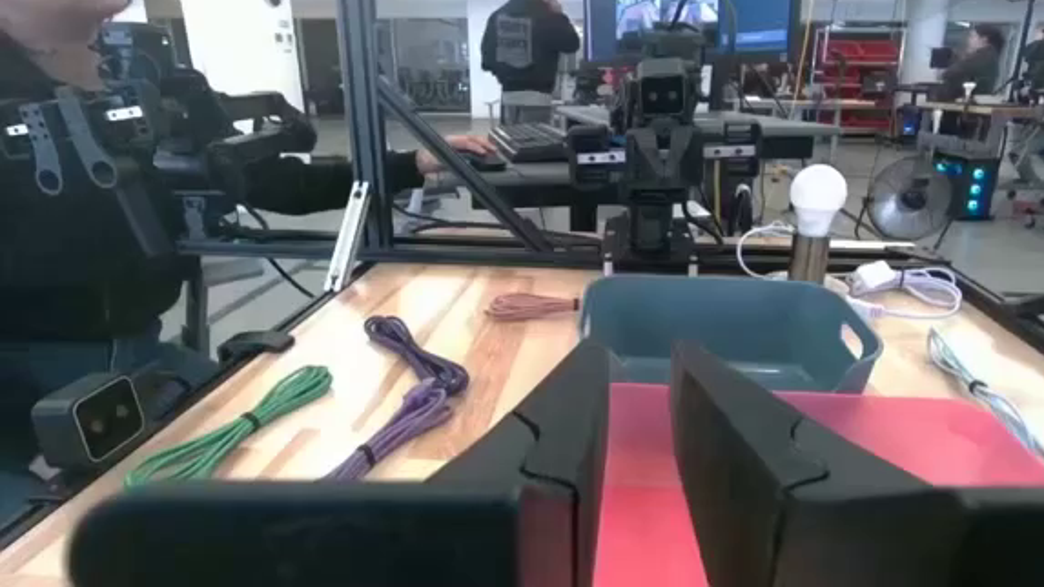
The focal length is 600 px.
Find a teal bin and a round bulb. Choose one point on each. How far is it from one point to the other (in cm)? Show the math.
Teal bin: pixel (775, 325), depth ~ 49.7 cm
Round bulb: pixel (820, 183), depth ~ 61.4 cm
Difference in the image plane ~ 15.9 cm
Depth difference = 61.4 - 49.7 = 11.7 cm
Distance = sqrt(difference in the image plane**2 + depth difference**2) = sqrt(15.9**2 + 11.7**2) = 19.7 cm
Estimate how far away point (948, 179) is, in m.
3.341
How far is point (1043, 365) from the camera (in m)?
0.518
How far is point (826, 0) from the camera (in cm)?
433.0
